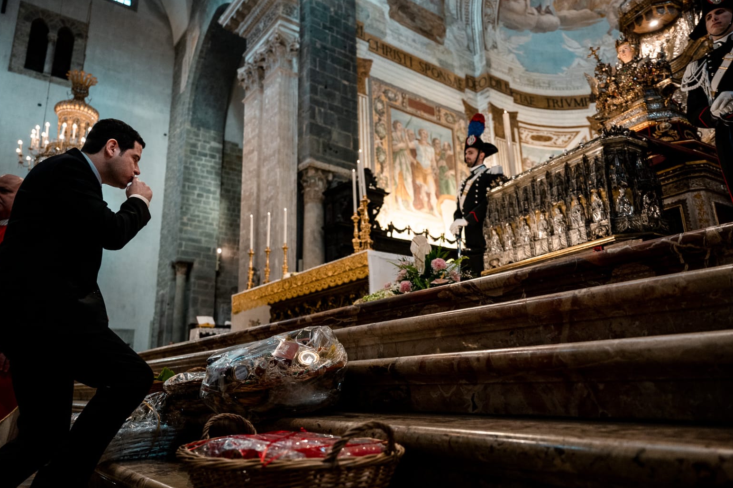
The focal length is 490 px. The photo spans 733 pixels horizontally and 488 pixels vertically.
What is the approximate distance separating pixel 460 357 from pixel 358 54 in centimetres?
938

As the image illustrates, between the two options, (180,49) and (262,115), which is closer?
(262,115)

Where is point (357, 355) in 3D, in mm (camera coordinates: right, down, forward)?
(-47, 588, 2597)

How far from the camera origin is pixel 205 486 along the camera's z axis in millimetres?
1286

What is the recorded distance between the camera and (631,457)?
3.53 ft

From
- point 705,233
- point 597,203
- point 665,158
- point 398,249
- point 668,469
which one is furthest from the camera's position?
point 398,249

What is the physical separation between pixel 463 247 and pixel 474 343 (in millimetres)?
3992

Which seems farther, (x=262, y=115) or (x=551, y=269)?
(x=262, y=115)

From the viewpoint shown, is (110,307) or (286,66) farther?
(110,307)

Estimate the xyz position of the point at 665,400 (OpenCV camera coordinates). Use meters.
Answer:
(0.82, 0.43, 1.35)

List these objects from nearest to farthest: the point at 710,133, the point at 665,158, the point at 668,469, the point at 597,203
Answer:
the point at 668,469 < the point at 597,203 < the point at 665,158 < the point at 710,133

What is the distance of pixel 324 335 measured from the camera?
2.17 meters

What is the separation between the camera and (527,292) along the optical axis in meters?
2.40

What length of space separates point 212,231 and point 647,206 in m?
11.9

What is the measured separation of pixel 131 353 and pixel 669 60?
826 cm

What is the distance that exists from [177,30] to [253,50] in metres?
7.98

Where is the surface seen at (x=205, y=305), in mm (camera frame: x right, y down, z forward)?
(-4248, 1632, 12925)

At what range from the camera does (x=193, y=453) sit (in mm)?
1298

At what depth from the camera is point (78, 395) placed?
15.3ft

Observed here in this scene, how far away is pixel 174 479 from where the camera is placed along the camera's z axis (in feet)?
5.93

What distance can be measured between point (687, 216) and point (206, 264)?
11.6 m

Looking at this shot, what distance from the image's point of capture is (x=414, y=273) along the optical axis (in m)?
3.96

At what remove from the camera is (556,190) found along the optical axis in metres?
4.17
